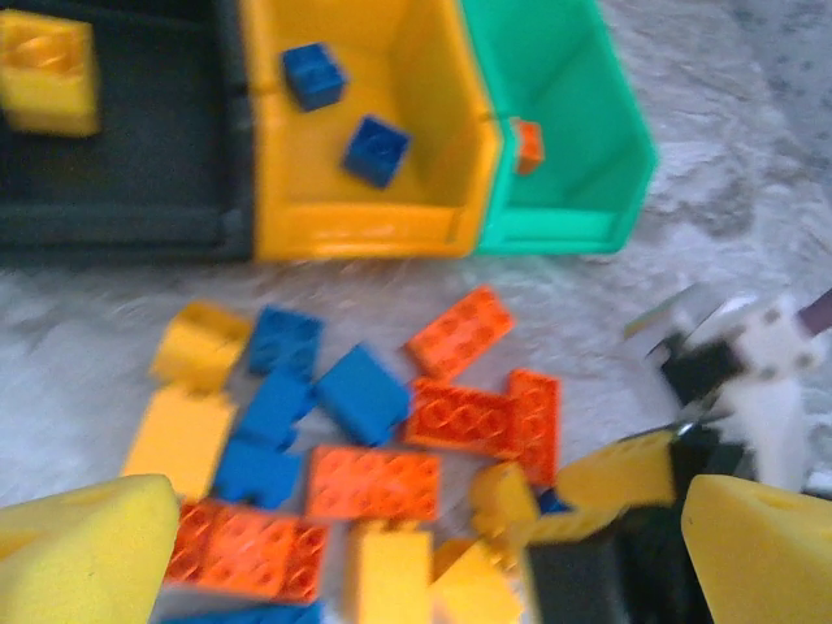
If a tool must reach the blue brick at pixel <377, 148> from the side facing the yellow brick at pixel <183, 432>, is that right or left, from the camera's view? Left.
To lose sight of the green plastic bin at pixel <553, 74> as quickly as possible by panning, which way should the camera go, left or right? Left.
Suppose a laser rangefinder on the camera measures both. Which reflection returns sooner, the blue brick at pixel <377, 148> or the yellow brick at pixel <183, 432>? The yellow brick.
Suppose a tracker confused the two and placed the blue brick at pixel <377, 148> at the yellow brick at pixel <183, 432>'s location. In the image, is its error toward the left or right? Left.
